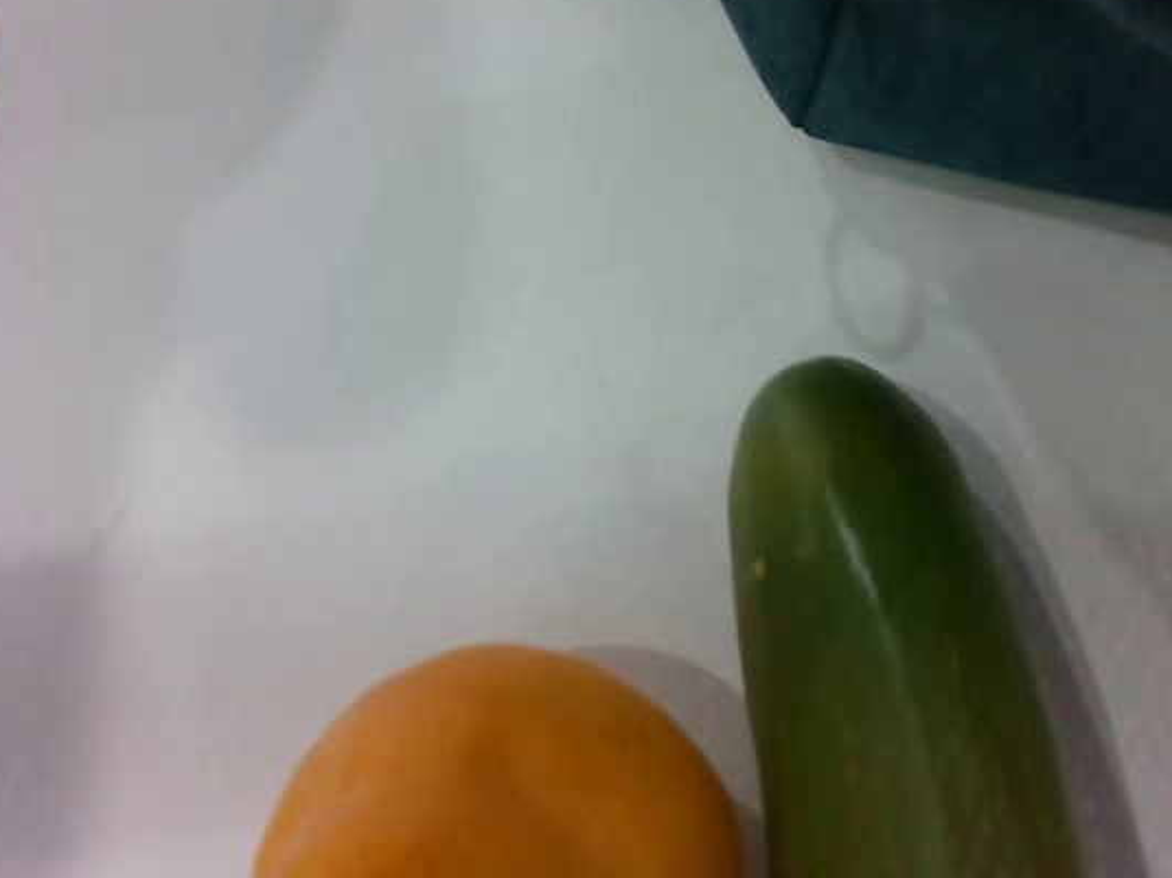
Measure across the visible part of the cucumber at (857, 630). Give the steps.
Physical span ≈ 4.2 cm
Edge pixels: (741, 646), (1008, 610)
Span in the image = sqrt((1008 - 741)^2 + (646 - 610)^2) = 269 px
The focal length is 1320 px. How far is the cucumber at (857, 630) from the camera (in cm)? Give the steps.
Depth = focal length * physical span / span in the image = 1320 * 4.2 / 269 = 20.6 cm
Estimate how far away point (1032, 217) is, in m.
0.245
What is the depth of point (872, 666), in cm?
19.1
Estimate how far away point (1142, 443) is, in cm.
22.6
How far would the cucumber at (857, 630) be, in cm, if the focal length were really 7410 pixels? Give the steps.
Depth = focal length * physical span / span in the image = 7410 * 4.2 / 269 = 115.7 cm
